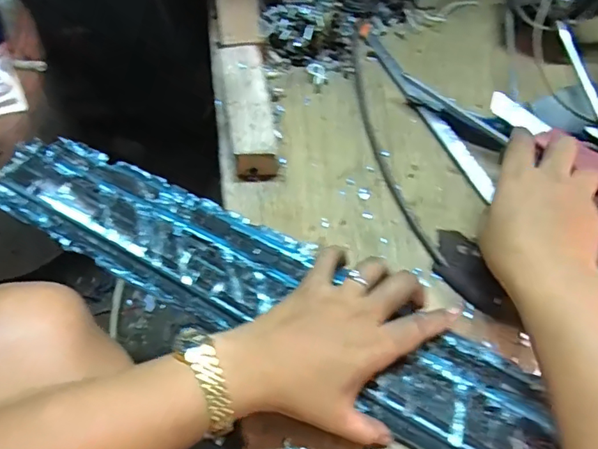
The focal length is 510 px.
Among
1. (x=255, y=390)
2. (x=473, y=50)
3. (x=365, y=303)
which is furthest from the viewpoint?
(x=473, y=50)

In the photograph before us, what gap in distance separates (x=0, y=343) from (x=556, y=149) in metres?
0.401

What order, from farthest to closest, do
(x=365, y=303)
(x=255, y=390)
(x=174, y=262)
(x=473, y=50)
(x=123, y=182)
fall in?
(x=473, y=50), (x=123, y=182), (x=174, y=262), (x=365, y=303), (x=255, y=390)

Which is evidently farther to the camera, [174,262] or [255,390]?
[174,262]

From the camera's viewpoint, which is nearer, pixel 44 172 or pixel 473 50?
pixel 44 172

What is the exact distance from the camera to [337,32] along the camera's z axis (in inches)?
20.29

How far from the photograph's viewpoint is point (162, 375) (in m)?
0.292

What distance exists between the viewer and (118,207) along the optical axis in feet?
1.363

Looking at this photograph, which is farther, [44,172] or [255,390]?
[44,172]

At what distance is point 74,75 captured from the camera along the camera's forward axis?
2.364 feet

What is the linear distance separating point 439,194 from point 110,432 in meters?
0.329

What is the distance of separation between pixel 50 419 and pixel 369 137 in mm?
351

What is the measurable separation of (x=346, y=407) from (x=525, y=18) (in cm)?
41.4

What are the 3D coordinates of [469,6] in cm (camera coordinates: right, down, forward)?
(18.6, -23.9, 56.9)

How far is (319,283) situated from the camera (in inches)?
14.43

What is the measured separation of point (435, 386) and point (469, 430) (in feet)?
0.114

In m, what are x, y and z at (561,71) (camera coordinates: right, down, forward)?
(0.260, -0.151, 0.517)

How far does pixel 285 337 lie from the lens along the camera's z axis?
32.8 centimetres

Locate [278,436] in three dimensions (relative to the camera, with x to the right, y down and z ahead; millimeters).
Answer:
(-15, 154, 372)

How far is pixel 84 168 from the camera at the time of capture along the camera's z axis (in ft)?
1.444

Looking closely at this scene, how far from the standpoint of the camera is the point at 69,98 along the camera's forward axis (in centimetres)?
73.3

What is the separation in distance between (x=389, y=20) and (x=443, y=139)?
15.7 cm

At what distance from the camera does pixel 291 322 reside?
1.105 ft
